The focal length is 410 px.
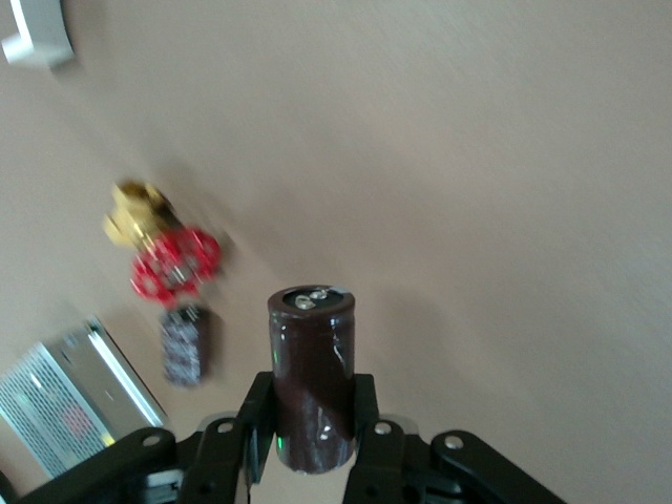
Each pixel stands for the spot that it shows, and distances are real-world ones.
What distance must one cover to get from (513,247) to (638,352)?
0.075 meters

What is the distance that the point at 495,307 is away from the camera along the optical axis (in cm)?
20.4

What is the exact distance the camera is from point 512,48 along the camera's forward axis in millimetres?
168

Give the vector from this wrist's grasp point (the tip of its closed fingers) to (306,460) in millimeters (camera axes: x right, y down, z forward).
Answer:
(-1, 10, -20)

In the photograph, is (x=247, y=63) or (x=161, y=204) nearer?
(x=247, y=63)

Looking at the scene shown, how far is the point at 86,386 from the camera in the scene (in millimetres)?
290

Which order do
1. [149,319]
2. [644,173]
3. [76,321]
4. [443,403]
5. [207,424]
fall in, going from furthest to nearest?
[76,321]
[149,319]
[443,403]
[644,173]
[207,424]

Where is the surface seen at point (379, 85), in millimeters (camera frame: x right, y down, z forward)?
(19, -80, 190)

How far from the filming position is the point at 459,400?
22.6cm

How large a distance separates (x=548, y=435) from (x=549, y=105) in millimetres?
166

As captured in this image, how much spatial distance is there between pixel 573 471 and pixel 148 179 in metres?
0.298

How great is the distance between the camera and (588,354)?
19.5cm

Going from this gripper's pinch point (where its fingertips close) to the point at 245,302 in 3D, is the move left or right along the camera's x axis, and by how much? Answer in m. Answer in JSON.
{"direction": "left", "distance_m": 0.049}

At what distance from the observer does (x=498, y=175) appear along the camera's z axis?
18.5cm

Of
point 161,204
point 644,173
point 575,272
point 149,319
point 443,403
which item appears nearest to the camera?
point 644,173

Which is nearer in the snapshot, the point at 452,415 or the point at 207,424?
the point at 207,424

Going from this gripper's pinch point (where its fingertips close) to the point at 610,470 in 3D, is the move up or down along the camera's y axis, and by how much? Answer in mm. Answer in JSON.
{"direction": "down", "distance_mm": 49}

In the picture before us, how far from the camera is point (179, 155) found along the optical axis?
0.790ft

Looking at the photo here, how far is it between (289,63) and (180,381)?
0.204 m

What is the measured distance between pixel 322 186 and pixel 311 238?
0.030 metres

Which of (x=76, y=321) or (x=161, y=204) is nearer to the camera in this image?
(x=161, y=204)

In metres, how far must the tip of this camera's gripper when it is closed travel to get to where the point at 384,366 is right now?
0.081

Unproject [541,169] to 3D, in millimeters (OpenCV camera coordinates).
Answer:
(89, -38, 178)

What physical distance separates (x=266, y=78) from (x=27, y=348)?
1.088ft

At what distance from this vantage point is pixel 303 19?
0.632 feet

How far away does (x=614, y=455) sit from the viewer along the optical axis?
20.5 cm

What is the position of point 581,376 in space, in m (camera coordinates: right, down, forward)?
(0.119, 0.059, 0.199)
